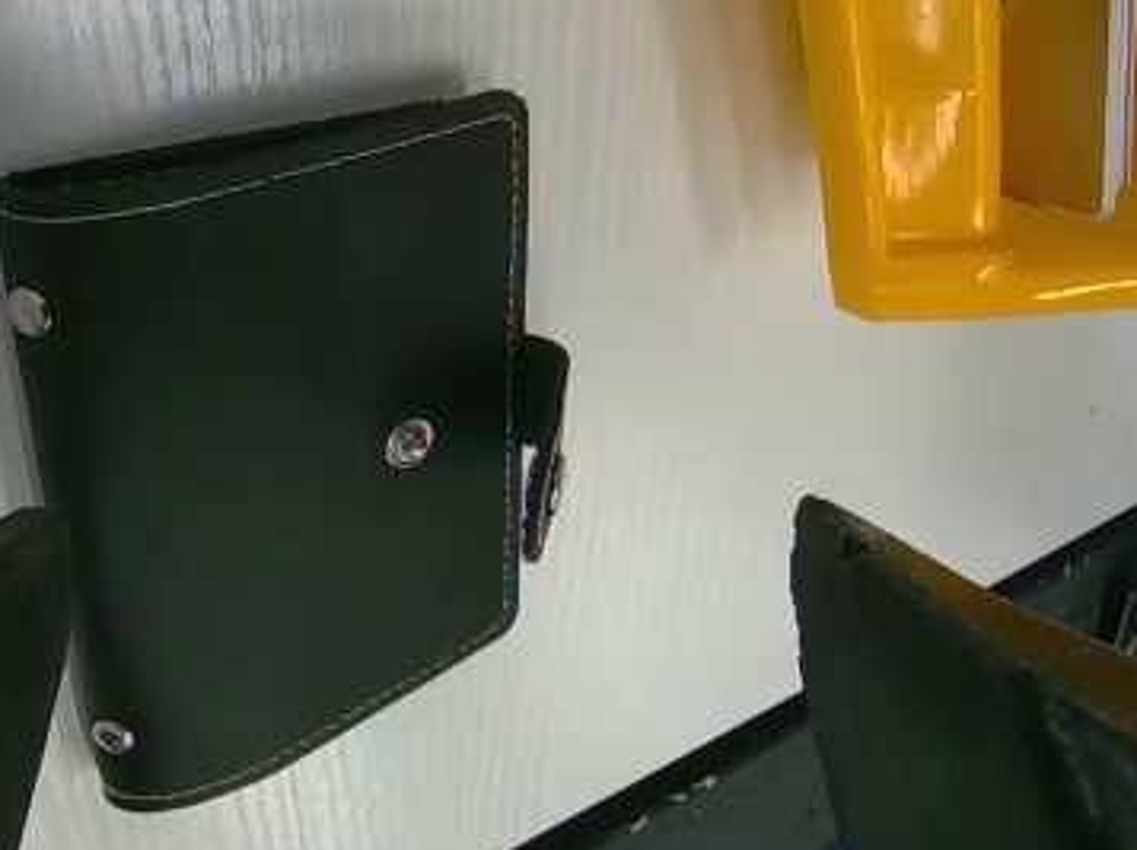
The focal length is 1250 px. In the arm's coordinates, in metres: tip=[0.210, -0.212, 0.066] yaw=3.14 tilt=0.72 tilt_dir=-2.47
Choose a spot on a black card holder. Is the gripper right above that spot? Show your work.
Black card holder: at (285, 374)
Spot straight below the gripper: (271, 413)
Gap right in the picture ≈ 0.002 m
Gap up in the picture ≈ 0.006 m
Picture right, in the arm's axes = (cos(yaw), sin(yaw)) = (cos(3.14), sin(3.14)) = (-1.000, 0.002)
Picture up, in the arm's axes = (-sin(yaw), cos(yaw)) = (-0.002, -1.000)
Move = gap right * picture right + gap up * picture up = 0.002 * (-1.000, 0.002) + 0.006 * (-0.002, -1.000) = (-0.002, -0.006) m
Target = tip + move = (0.210, -0.212) + (-0.002, -0.006) = (0.208, -0.218) m
Distance to move = sqrt((-0.002)^2 + (-0.006)^2) = 0.006 m
Lined up (within 0.02 m)? 0.006 < 0.02, so yes
